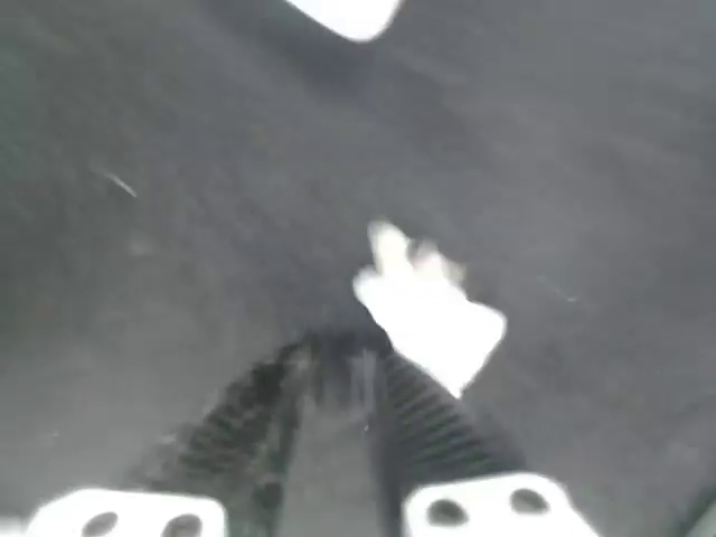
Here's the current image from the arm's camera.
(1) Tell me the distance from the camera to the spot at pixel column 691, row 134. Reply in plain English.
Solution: The distance between the lens and the spot at pixel column 691, row 134 is 93mm.
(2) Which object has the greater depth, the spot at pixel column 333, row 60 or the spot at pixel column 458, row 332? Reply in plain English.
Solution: Out of the spot at pixel column 333, row 60 and the spot at pixel column 458, row 332, the one further from the camera is the spot at pixel column 458, row 332.
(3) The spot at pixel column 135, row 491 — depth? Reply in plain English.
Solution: Along the camera's viewing axis, the spot at pixel column 135, row 491 is 77mm out.
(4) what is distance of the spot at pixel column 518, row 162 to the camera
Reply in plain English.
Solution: Along the camera's viewing axis, the spot at pixel column 518, row 162 is 99mm out.
